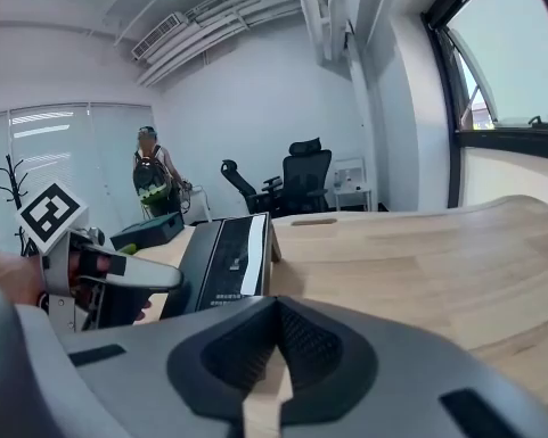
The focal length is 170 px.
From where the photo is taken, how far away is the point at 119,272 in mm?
121

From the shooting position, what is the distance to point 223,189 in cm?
263.3

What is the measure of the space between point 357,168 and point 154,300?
209.2 cm

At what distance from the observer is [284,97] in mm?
1878

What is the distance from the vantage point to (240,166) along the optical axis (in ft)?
7.893

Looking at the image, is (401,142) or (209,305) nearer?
(209,305)

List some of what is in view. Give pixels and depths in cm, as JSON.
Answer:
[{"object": "phone", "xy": [214, 259], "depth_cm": 19.8}, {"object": "person", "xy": [171, 171], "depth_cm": 161.2}]

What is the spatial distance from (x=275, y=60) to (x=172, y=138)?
204.6cm

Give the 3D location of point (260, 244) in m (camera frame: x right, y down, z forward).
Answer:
(-0.016, 0.029, 0.200)

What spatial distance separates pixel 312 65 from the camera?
5.337ft

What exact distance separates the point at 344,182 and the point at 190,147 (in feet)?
7.800

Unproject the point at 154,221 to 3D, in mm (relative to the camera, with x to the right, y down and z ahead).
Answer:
(-431, 11, 550)

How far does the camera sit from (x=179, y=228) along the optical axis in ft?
1.920

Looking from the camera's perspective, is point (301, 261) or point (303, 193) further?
point (303, 193)

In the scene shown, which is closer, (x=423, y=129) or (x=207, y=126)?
(x=423, y=129)

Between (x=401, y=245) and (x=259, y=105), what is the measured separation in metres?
2.370

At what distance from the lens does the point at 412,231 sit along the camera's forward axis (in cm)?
27.4

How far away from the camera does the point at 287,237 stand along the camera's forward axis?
37.4 centimetres
